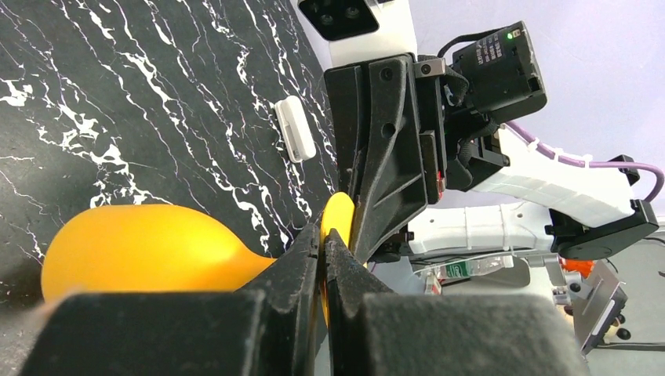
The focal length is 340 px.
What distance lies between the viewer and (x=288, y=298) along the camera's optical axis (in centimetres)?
7.2

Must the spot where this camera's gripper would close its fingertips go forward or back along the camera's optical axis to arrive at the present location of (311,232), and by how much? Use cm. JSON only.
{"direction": "back", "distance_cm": 2.0}

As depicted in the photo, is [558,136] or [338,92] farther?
[558,136]

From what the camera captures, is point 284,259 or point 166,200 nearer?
point 284,259

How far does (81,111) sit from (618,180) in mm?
571

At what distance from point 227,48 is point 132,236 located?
397mm

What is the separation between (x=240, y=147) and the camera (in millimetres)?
480

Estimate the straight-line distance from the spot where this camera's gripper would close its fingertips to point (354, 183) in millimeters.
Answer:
58

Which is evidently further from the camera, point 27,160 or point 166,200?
point 166,200

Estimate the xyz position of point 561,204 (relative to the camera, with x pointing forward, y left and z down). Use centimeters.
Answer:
(38.3, -26.8, 1.4)

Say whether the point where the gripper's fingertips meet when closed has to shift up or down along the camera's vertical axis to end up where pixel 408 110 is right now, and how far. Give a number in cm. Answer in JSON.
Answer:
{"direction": "up", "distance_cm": 6.7}

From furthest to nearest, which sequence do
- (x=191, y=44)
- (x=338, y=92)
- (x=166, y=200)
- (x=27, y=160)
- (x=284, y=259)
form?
(x=191, y=44)
(x=166, y=200)
(x=27, y=160)
(x=338, y=92)
(x=284, y=259)

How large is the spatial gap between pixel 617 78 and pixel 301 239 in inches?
27.90

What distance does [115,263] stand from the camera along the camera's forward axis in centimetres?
17.5

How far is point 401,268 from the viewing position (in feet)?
2.743

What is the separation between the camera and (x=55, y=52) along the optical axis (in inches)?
12.24

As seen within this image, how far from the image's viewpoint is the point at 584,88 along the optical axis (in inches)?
23.49

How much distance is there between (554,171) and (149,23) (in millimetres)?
487

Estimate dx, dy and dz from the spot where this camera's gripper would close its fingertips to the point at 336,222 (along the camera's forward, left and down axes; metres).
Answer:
(0.012, -0.007, -0.003)

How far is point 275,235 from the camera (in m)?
0.503

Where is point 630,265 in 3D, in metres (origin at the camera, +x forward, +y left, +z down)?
(0.815, -0.742, 0.182)

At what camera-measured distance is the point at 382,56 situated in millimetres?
218

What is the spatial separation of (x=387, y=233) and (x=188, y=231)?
0.116m

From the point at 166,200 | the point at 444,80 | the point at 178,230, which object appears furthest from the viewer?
the point at 166,200

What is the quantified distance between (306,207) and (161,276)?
1.349 feet

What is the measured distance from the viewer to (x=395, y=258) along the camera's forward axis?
536 mm

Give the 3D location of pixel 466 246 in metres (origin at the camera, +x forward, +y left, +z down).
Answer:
(0.512, -0.213, 0.083)
